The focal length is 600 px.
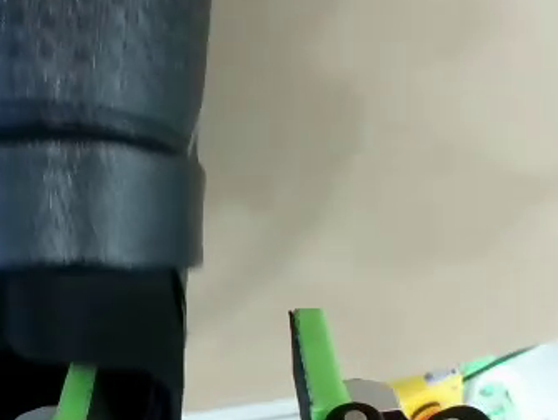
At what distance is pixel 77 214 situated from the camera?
0.318ft

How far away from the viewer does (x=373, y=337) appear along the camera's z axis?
0.952ft

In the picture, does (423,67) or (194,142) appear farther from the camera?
(423,67)

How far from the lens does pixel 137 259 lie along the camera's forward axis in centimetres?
10.2

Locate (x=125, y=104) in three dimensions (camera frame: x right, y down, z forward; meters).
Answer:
(-0.027, -0.019, 0.103)

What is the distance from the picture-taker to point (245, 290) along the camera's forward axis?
0.245 metres

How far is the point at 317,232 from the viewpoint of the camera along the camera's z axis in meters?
0.239

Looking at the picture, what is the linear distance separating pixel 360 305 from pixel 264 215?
0.250 feet

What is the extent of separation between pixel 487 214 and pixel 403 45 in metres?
0.099

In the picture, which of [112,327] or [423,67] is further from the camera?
[423,67]

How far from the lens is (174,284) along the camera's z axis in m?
0.113

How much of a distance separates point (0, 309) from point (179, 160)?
0.139 ft

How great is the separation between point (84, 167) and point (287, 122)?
4.55 inches

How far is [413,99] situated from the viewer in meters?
0.216

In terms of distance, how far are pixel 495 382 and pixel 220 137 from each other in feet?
1.594

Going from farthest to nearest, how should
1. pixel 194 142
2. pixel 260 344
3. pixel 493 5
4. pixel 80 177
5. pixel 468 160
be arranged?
pixel 260 344
pixel 468 160
pixel 493 5
pixel 194 142
pixel 80 177

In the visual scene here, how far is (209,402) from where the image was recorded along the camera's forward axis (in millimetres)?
284

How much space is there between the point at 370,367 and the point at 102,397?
0.679 ft

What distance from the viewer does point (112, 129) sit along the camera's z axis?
102 millimetres

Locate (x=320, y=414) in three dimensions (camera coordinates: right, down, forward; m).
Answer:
(0.008, 0.038, 0.108)

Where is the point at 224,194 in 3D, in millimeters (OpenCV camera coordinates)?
(-19, -6, 214)

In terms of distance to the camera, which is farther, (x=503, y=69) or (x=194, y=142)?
(x=503, y=69)

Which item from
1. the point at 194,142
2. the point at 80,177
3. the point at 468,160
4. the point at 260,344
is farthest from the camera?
the point at 260,344
